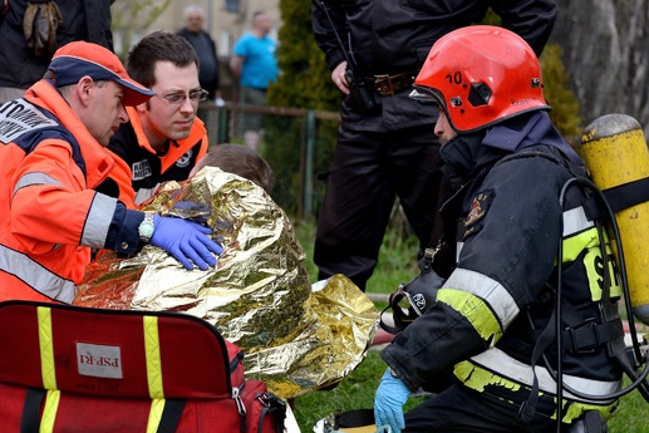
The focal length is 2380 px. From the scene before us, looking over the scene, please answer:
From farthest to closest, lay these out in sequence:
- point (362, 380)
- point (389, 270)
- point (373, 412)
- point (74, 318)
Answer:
point (389, 270) → point (362, 380) → point (373, 412) → point (74, 318)

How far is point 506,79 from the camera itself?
24.2 feet

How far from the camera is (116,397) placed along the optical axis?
658 centimetres

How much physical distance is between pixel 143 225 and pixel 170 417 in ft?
3.57

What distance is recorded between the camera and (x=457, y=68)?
7426 mm

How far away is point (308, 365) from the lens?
837 cm

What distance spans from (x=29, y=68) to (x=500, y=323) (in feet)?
16.2

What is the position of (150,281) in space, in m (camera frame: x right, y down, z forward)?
(-0.56, 0.21, 7.63)

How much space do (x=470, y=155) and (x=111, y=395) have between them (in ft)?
5.27

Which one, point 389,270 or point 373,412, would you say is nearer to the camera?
point 373,412

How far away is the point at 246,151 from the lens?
898 cm

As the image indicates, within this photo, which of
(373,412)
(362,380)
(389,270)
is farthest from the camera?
(389,270)

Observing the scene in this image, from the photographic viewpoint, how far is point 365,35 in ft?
35.2

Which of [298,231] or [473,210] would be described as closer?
[473,210]

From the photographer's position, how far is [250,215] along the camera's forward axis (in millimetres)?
7831

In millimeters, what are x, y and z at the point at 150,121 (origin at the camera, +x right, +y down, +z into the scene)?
(-687, -376, 9354)

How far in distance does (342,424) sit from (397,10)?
9.30 ft

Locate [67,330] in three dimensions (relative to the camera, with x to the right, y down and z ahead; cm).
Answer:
(-71, 31, 650)

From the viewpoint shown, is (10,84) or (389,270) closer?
(10,84)

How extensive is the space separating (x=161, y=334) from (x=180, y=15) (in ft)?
231

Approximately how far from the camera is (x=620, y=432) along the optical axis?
9439mm

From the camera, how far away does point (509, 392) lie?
740 cm

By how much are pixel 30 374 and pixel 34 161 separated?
1.08 meters
